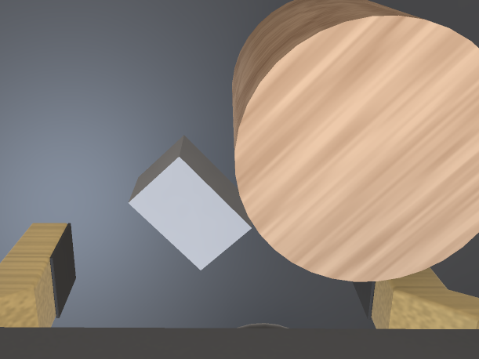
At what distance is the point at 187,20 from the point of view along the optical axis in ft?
0.492

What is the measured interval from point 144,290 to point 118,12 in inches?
3.22

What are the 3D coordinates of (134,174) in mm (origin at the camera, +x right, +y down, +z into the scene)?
(-30, -1, 165)

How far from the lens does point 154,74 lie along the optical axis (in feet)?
0.508

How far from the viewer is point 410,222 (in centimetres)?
10.8

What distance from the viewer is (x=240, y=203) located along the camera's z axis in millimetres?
158

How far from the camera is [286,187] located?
105 mm

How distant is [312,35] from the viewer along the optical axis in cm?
9.6

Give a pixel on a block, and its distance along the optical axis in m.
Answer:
(190, 203), 0.148 m

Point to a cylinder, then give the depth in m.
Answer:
[368, 137], 0.102 m

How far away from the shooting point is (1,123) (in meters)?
0.159

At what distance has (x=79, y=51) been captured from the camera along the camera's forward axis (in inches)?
5.99

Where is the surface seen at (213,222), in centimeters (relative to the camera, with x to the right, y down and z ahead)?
(-0.7, 1.1, 15.0)

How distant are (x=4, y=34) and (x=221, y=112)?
60 mm

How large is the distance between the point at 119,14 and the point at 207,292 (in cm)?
8.5

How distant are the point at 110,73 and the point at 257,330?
100mm
